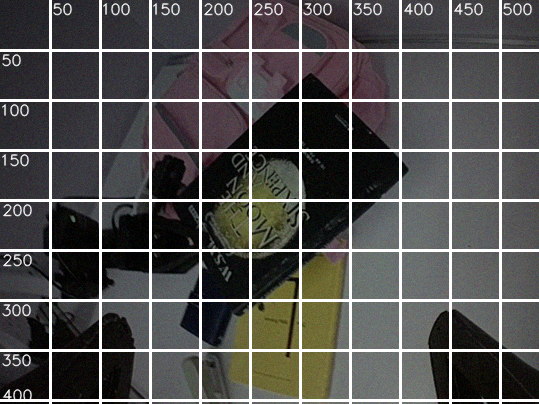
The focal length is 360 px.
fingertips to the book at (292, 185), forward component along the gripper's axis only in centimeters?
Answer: Roughly 23.5 centimeters ahead of the tips.
